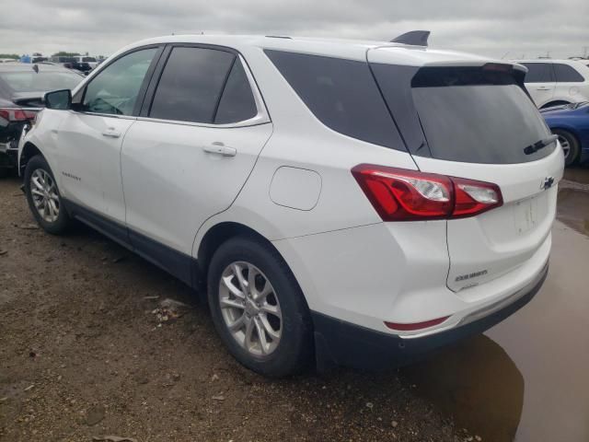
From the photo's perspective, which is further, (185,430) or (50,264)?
(50,264)

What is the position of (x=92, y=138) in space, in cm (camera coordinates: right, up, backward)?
(-150, 61, -369)

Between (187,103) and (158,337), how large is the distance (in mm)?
1464

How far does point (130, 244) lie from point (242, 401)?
1556 millimetres

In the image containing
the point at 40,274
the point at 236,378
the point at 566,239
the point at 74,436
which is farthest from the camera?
the point at 566,239

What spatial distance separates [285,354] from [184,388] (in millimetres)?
597

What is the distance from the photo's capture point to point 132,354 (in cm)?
292

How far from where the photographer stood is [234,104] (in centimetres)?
269

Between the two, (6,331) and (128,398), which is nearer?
(128,398)

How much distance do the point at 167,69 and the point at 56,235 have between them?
92.5 inches

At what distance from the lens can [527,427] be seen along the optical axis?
246 centimetres

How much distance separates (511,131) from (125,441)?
91.9 inches

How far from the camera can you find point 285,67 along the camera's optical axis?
2484mm

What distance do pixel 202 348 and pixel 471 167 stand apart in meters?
1.89

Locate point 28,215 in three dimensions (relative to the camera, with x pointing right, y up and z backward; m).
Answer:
(-2.92, 0.06, -5.44)

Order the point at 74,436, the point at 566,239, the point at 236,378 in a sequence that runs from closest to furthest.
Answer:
1. the point at 74,436
2. the point at 236,378
3. the point at 566,239

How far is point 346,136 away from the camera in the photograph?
7.14ft

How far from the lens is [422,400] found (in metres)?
2.62

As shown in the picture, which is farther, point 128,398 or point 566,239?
point 566,239

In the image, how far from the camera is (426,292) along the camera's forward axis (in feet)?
6.65

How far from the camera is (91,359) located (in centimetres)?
286

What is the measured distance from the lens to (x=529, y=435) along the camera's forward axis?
2418 millimetres

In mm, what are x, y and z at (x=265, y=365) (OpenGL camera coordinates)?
(-155, -768, -2641)
